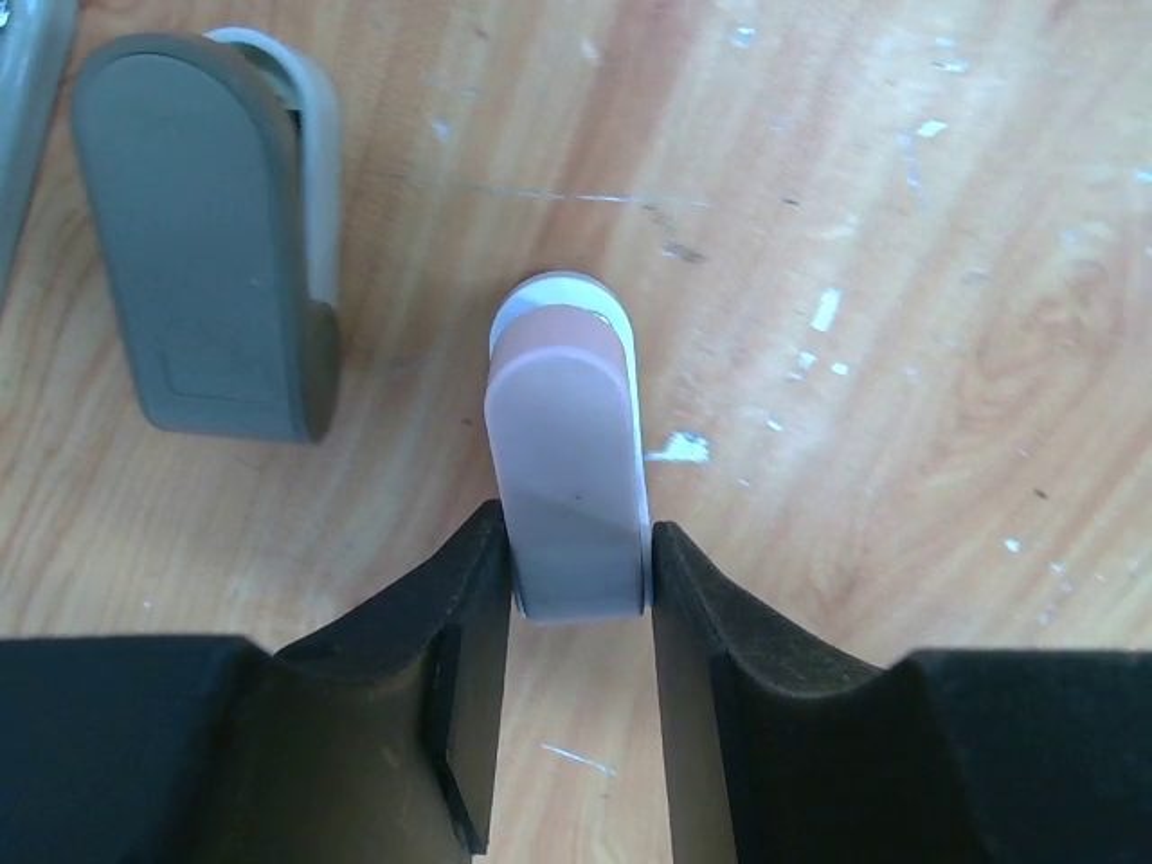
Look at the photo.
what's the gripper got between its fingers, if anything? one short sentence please it has a small pale pink stapler between its fingers.
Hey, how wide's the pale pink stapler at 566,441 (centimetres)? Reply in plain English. The pale pink stapler at 566,441 measures 2.2 cm across.
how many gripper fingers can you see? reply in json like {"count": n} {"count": 2}
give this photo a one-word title staplers
